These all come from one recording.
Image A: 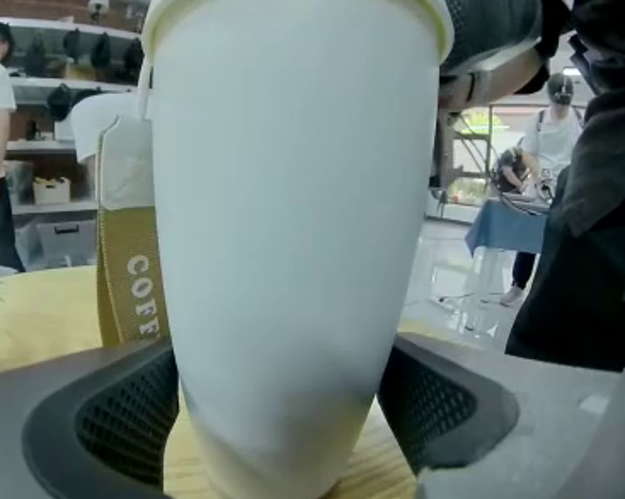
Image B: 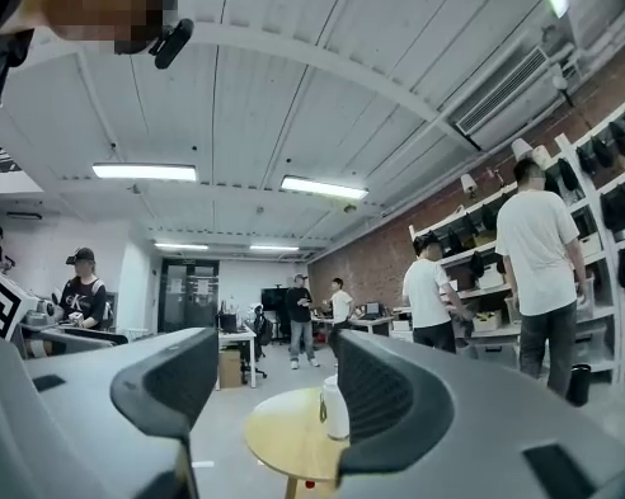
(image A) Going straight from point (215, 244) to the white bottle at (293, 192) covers 0.9 inches.
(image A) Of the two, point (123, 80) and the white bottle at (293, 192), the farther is point (123, 80).
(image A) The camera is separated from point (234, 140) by 2.1 inches.
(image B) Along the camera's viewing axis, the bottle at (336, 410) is 20.0 inches out.
